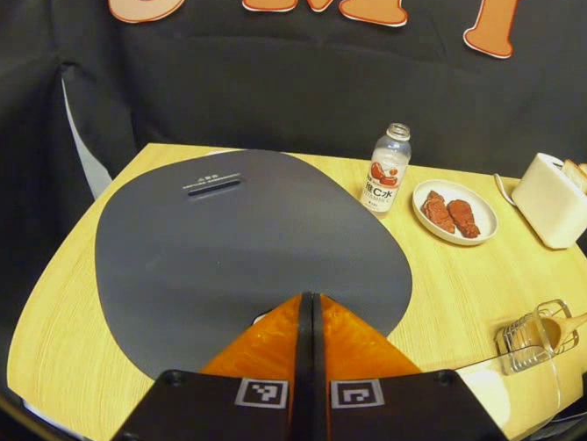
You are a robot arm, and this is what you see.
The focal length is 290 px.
Judging from the image, how far is the surface at (289, 190) from the surface at (268, 224), in mm?
48 mm
Find the real distance, not the image one, between the surface at (428, 68) and the surface at (246, 156). I need it in mm.
536 mm
At what distance from the camera does the surface at (268, 224) appear, in mm?
212 mm
